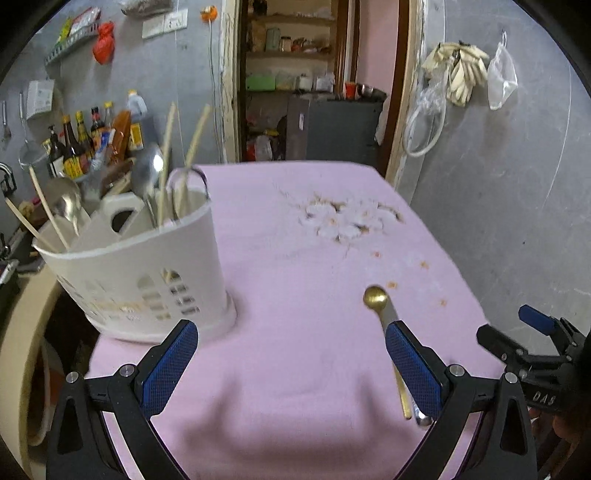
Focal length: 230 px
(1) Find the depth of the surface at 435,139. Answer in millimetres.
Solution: 681 millimetres
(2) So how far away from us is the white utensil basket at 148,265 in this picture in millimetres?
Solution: 123 millimetres
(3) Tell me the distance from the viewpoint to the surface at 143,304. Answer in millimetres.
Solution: 144 millimetres
